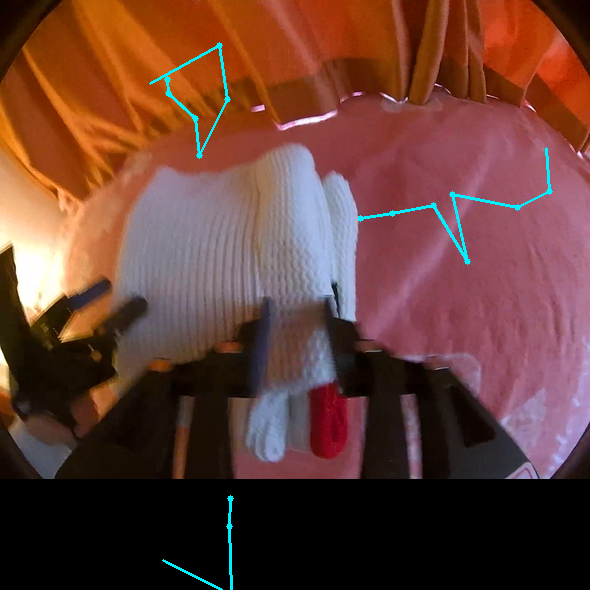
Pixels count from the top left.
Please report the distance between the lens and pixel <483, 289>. 0.168 m.
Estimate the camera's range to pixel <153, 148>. 0.436 m.
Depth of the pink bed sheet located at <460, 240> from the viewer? 0.194 m.
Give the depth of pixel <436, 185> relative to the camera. 0.222 m.
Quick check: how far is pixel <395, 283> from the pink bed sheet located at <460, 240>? 0.090 m.
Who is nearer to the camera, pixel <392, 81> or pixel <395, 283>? Pixel <395, 283>.
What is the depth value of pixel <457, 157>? 0.224 m.
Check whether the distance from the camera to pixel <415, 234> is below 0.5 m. Yes.
